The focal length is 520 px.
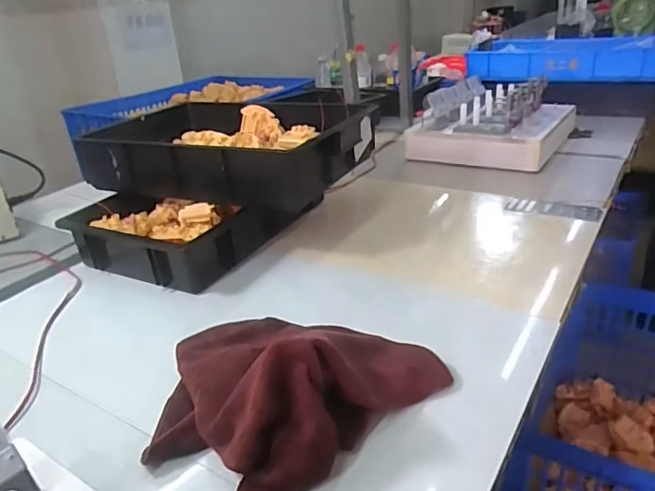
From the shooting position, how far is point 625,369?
138.7 centimetres

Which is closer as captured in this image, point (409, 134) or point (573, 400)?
point (409, 134)

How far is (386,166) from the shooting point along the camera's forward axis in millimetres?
1263

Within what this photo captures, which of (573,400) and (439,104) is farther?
(573,400)

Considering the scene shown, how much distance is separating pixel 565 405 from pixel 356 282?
3.043 ft

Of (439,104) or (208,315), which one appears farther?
(439,104)

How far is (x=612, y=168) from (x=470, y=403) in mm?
810

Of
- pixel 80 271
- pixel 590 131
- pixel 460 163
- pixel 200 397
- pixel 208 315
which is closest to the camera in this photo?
pixel 200 397

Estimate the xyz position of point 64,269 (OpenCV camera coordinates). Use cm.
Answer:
(-44.7, 4.1, 88.1)

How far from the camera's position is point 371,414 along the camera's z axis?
537 millimetres

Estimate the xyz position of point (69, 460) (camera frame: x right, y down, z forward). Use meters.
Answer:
(-0.256, 0.214, 0.515)

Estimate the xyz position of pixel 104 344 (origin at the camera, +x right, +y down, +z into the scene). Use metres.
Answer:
(-0.292, 0.129, 0.678)

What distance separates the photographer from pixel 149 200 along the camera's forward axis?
975 mm

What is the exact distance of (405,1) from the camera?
139.7 centimetres

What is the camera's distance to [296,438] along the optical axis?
1.509 ft

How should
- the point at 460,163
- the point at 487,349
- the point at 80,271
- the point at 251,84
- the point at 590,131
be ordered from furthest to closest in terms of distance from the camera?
the point at 251,84 > the point at 590,131 > the point at 460,163 > the point at 80,271 > the point at 487,349

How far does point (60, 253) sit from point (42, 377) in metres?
0.36

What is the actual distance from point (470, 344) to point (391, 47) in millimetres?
1352

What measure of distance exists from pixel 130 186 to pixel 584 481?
986 millimetres

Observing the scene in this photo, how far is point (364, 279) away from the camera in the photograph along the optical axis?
2.599 ft

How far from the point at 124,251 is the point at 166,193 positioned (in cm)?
12.5

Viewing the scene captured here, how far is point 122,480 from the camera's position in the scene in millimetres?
480

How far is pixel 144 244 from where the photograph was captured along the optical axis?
0.90 metres
